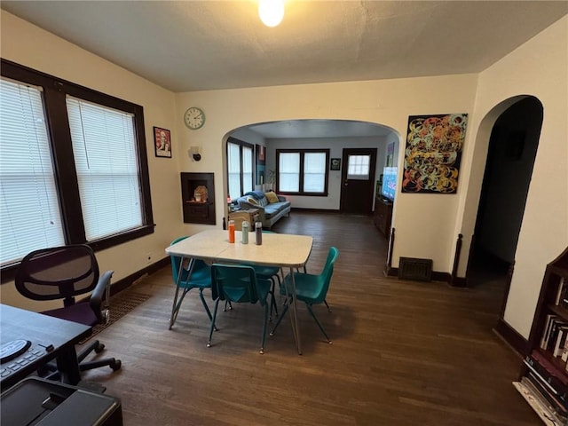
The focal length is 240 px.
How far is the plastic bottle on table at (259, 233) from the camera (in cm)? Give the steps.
Edge pixels: (258, 221), (258, 245)
Real size ≈ 23.3 cm
Apparent size = 245 − 221 = 24 px
Distance from the camera = focal length × real size ÷ apparent size = 240 × 23.3 ÷ 24 = 233.0 cm
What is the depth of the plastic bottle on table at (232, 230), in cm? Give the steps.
Edge pixels: (231, 220), (231, 243)
Real size ≈ 23.1 cm
Apparent size = 243 − 220 = 23 px
Distance from the camera = focal length × real size ÷ apparent size = 240 × 23.1 ÷ 23 = 241.0 cm
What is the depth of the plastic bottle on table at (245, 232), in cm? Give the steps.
Edge pixels: (246, 220), (245, 244)
Real size ≈ 22.9 cm
Apparent size = √((246 − 245)² + (244 − 220)²) = 24 px
Distance from the camera = focal length × real size ÷ apparent size = 240 × 22.9 ÷ 24 = 229.0 cm
